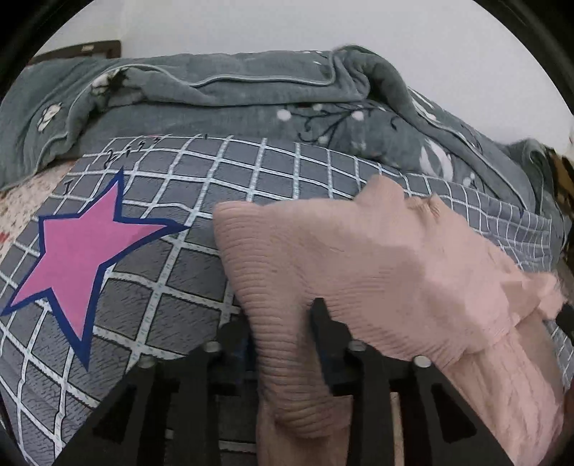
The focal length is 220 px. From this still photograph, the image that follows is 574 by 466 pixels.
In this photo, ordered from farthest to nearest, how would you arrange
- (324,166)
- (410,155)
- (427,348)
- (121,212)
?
(410,155), (324,166), (121,212), (427,348)

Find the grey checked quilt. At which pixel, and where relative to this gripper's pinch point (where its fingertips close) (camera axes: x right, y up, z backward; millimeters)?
[251, 179], offset (-31, 101, -75)

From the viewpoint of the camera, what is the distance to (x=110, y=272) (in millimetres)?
110

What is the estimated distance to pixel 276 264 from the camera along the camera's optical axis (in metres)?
0.121

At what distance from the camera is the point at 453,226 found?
21.1cm

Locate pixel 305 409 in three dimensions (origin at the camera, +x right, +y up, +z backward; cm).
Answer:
(0.9, -6.7, -7.4)

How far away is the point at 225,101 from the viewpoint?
247 mm

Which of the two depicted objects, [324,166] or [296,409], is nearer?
[296,409]

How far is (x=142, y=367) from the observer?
58 millimetres

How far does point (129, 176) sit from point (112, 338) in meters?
0.166

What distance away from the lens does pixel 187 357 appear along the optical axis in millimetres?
69

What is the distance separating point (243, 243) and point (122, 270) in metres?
0.083

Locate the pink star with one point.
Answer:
[75, 251]

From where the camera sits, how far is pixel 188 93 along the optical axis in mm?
229

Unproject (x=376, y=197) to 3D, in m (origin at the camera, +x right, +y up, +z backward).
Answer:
(0.096, 0.053, -0.210)

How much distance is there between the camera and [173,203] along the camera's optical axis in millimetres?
169

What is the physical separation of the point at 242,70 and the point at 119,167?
0.227 meters

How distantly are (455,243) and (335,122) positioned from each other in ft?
0.747

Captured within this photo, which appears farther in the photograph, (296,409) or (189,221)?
(189,221)
